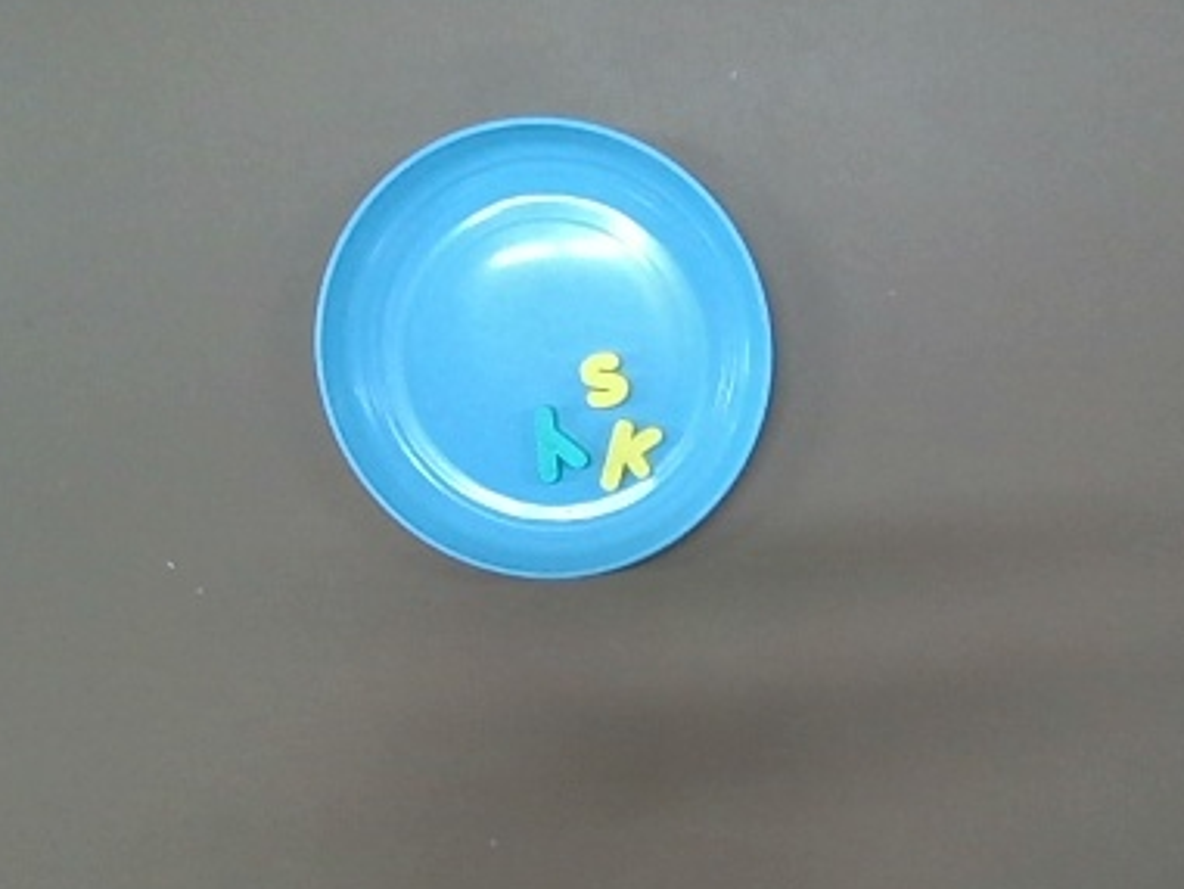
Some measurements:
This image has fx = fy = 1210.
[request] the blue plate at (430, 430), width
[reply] about 198 millimetres
